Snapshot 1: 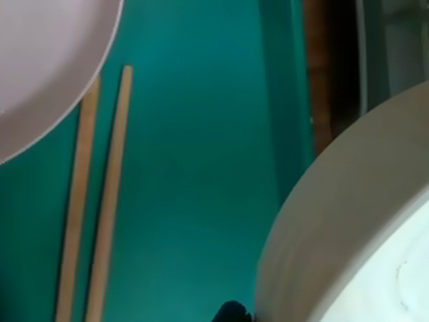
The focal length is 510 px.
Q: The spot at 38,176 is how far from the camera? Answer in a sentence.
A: From the lens, the spot at 38,176 is about 9 inches away.
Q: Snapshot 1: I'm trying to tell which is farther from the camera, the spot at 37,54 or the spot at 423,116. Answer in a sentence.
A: From the camera's viewpoint, the farther of the spot at 37,54 and the spot at 423,116 is the spot at 37,54.
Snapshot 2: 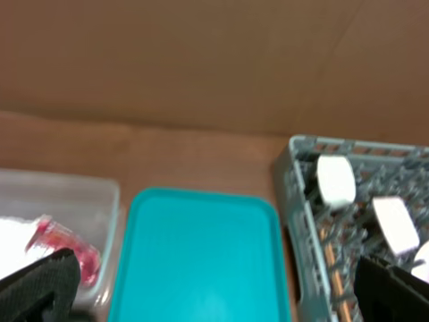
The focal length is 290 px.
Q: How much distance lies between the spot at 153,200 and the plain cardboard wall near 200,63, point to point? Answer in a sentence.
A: Measured in 3D, the distance from the spot at 153,200 to the plain cardboard wall near 200,63 is 11 inches.
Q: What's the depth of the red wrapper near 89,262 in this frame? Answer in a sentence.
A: The scene depth at the red wrapper near 89,262 is 19 inches.
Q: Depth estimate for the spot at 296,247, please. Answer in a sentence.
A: From the look of it, the spot at 296,247 is 22 inches from the camera.
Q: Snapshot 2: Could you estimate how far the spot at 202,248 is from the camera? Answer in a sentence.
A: Looking through the camera, the spot at 202,248 is about 22 inches away.
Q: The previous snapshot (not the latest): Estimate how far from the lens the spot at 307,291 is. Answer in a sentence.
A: The spot at 307,291 sits 3 inches from the camera.
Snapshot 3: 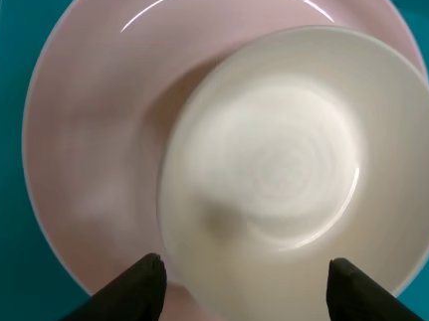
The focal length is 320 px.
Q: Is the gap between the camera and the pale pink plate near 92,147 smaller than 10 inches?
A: Yes
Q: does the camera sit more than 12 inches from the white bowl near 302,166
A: No
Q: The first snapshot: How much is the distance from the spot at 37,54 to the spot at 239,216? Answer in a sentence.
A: The distance separating the spot at 37,54 and the spot at 239,216 is roughly 5 inches.
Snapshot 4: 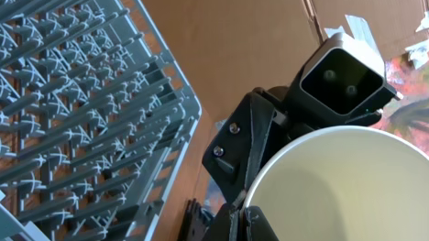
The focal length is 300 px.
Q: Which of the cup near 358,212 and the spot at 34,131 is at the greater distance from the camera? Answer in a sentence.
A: Seen from the camera, of the cup near 358,212 and the spot at 34,131 the further one is the spot at 34,131.
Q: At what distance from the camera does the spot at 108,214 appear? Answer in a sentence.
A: The spot at 108,214 lies at roughly 17 inches from the camera.
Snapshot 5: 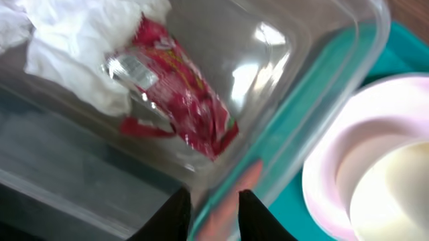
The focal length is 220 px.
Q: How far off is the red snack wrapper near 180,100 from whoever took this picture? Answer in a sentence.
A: Along the camera's viewing axis, the red snack wrapper near 180,100 is 7 inches out.
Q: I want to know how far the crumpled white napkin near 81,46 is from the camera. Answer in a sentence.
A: The z-distance from the camera to the crumpled white napkin near 81,46 is 7 inches.
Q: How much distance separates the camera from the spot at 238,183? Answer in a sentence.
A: The estimated depth of the spot at 238,183 from the camera is 9 inches.
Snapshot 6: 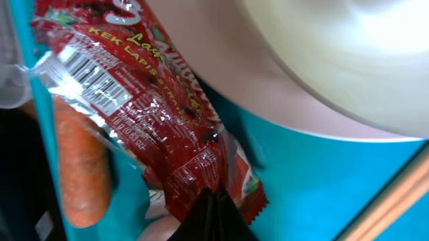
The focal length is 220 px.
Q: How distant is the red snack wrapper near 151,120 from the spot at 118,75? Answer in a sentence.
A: The direct distance between the spot at 118,75 and the red snack wrapper near 151,120 works out to 1 inch.
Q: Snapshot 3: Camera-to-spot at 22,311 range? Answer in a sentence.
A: Looking through the camera, the spot at 22,311 is about 6 inches away.
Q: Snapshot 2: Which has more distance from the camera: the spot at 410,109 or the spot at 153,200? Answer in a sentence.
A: Checking the spot at 153,200 against the spot at 410,109, the farther from the camera turns out to be the spot at 410,109.
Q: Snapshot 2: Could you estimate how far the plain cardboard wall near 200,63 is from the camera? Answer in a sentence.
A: The distance between the lens and the plain cardboard wall near 200,63 is 22 inches.
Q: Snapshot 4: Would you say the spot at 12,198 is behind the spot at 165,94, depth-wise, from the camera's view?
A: No
